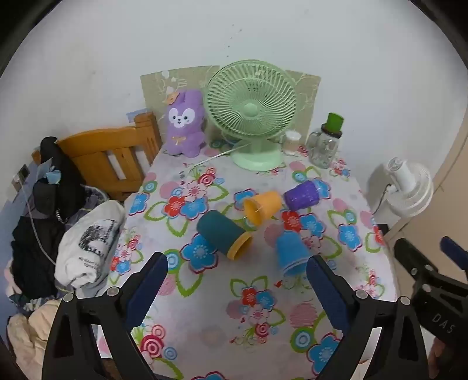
- Which way should the camera pan to push the green cap at (x=333, y=123) out of the frame as quickly as possible: left or right?
= left
- Does hugging the right side of the frame give more or less clearance from the green cap at (x=333, y=123) than hugging the left side?
= less
- Suppose a haze effect is added that grows stronger toward the bottom of the picture; which of the green desk fan at (x=251, y=100) or the orange cup at (x=262, y=206) looks hazier?
= the orange cup
- If the image is rotated 180 degrees, which side of the orange cup at (x=262, y=206) does the purple plush rabbit at (x=186, y=114) end up on: left or right?
= right
- If the orange cup at (x=262, y=206) and the purple plush rabbit at (x=186, y=114) exchange spots in this image, where does the purple plush rabbit at (x=186, y=114) sit relative to the orange cup at (x=262, y=206), left or right?
= right
- If the gripper ignored the item closer to the image's top edge, which of the green desk fan at (x=251, y=100) or the orange cup at (x=262, y=206) would it pick?
= the orange cup
